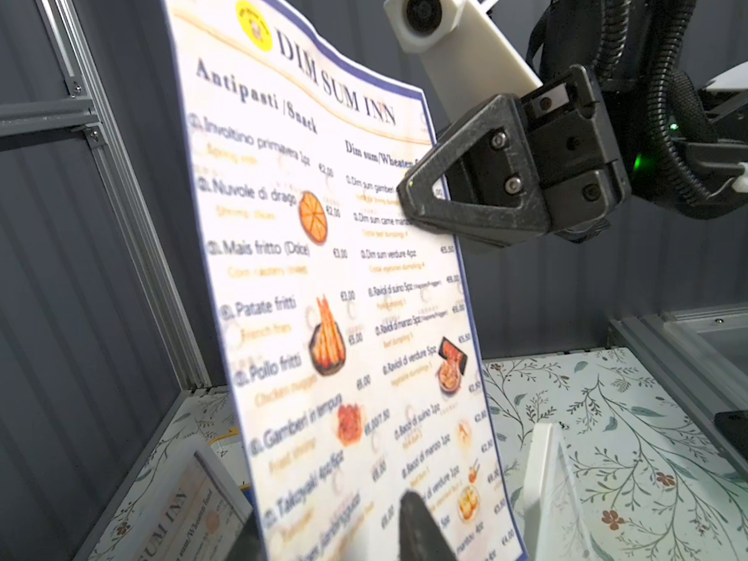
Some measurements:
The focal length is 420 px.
Prompt: Wrist camera view: which way, up or down, to aim the gripper at the lavender special menu located at (337, 288)? Tell me briefly.
Response: Go up to aim at the lavender special menu located at (337, 288).

Prompt: Would the gripper still be short of the lavender special menu located at (337, 288) after advancing 30 mm in the direction it points? Write 1 for yes and 0 for no.
Response: 1

